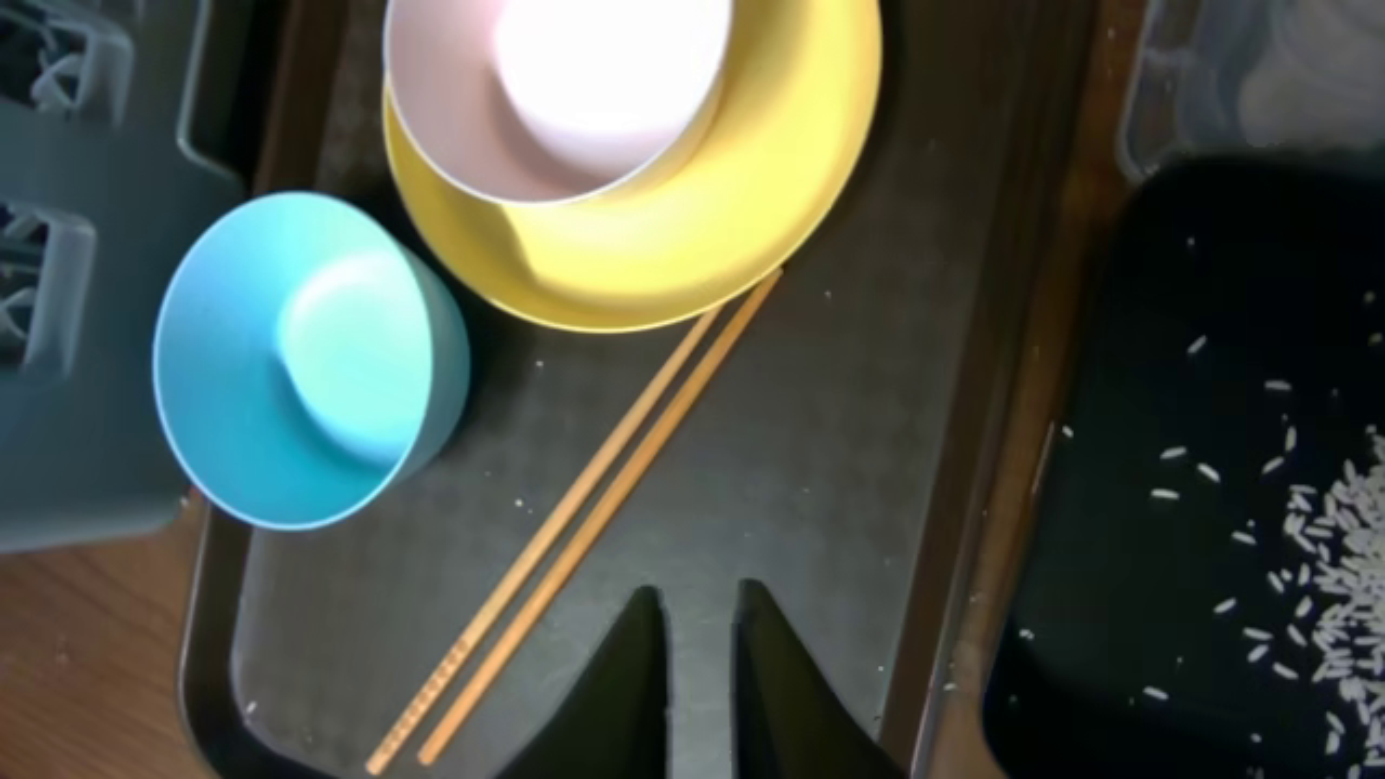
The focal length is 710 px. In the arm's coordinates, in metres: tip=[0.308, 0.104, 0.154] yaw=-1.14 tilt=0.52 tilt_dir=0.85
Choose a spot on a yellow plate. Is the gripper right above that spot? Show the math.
Yellow plate: pixel (617, 262)
Where the gripper would land: (789, 504)
Gap right in the image ≈ -0.064 m
Gap up in the image ≈ 0.089 m
Image right, in the arm's axes = (cos(yaw), sin(yaw)) = (cos(-1.14), sin(-1.14)) = (0.418, -0.909)
Image up, in the arm's axes = (-sin(yaw), cos(yaw)) = (0.909, 0.418)
Move = gap right × image right + gap up × image up = -0.064 × (0.418, -0.909) + 0.089 × (0.909, 0.418) = (0.054, 0.095) m
New position = tip + move = (0.308, 0.104) + (0.054, 0.095) = (0.362, 0.199) m
Length of the move = √(0.054² + 0.095²) = 0.109 m
Lined up (within 0.02 m)? 0.109 ≥ 0.02, so no
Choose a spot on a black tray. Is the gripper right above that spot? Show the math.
Black tray: pixel (1247, 252)
Where the gripper would land: (789, 504)
Gap right in the image ≈ 0.144 m
Gap up in the image ≈ 0.083 m
Image right, in the arm's axes = (cos(yaw), sin(yaw)) = (cos(-1.14), sin(-1.14)) = (0.418, -0.909)
Image up, in the arm's axes = (-sin(yaw), cos(yaw)) = (0.909, 0.418)
Move = gap right × image right + gap up × image up = 0.144 × (0.418, -0.909) + 0.083 × (0.909, 0.418) = (0.136, -0.096) m
New position = tip + move = (0.308, 0.104) + (0.136, -0.096) = (0.444, 0.008) m
Length of the move = √(0.136² + (-0.096)²) = 0.166 m
Lined up (within 0.02 m)? 0.166 ≥ 0.02, so no
